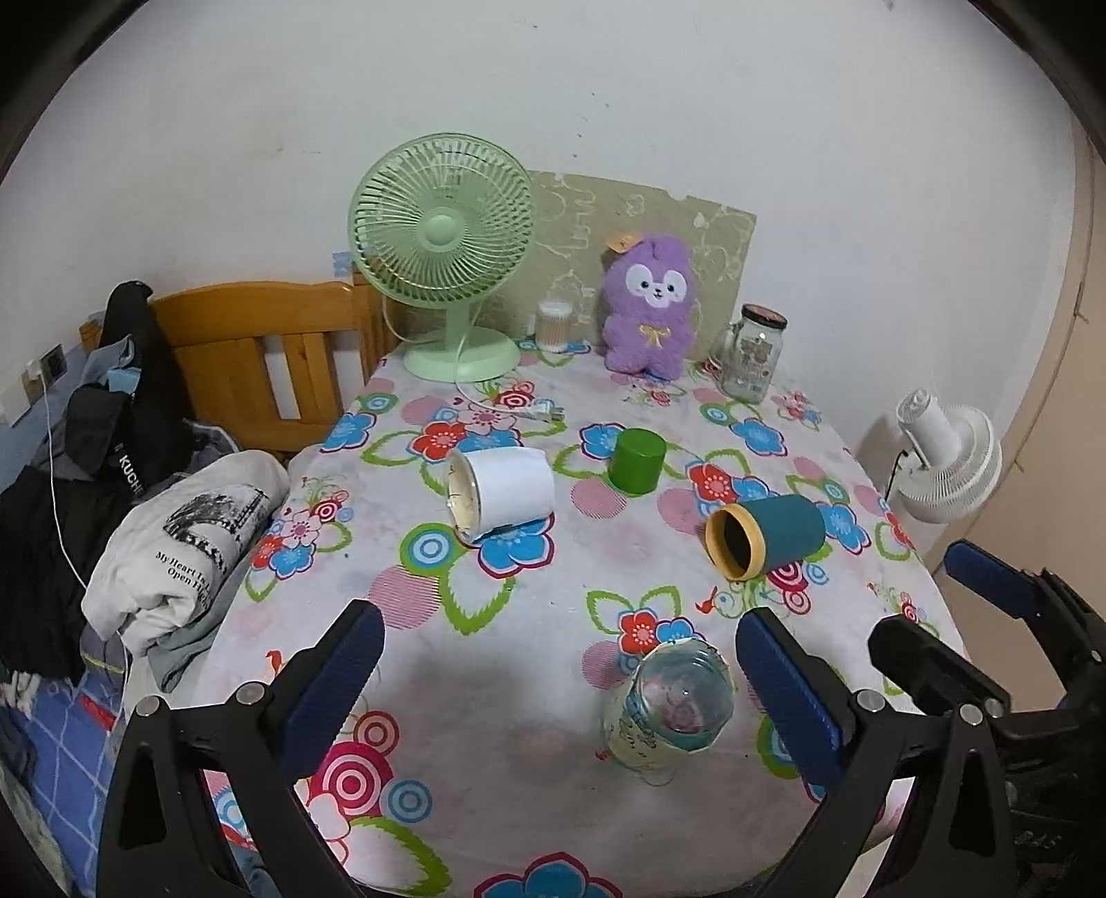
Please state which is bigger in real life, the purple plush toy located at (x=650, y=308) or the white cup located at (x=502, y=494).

the purple plush toy

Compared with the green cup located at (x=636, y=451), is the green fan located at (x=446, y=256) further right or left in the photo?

left

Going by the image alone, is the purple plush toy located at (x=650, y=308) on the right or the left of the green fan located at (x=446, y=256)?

right

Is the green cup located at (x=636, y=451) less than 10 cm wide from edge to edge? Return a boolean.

true

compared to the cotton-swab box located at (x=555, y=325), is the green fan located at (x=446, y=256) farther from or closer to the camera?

closer

